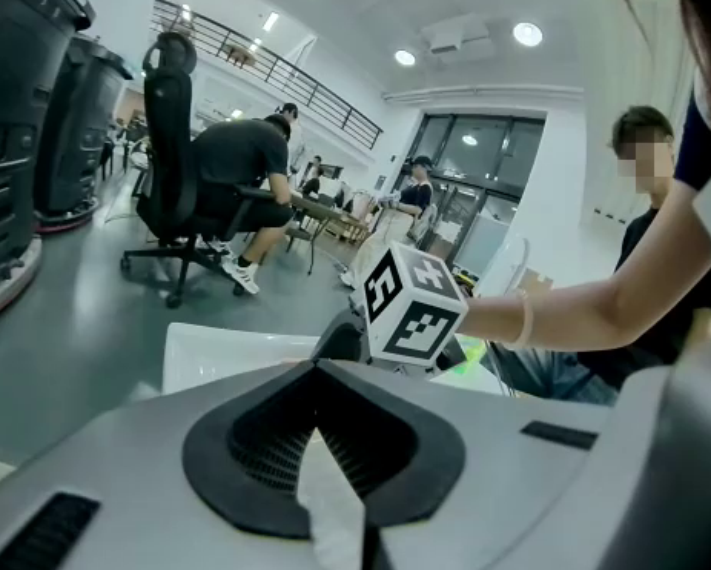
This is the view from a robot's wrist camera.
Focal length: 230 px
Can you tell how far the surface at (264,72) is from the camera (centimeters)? about 370.6 centimeters
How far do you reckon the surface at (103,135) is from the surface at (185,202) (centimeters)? about 95.4 centimeters
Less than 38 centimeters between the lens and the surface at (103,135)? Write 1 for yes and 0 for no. 0
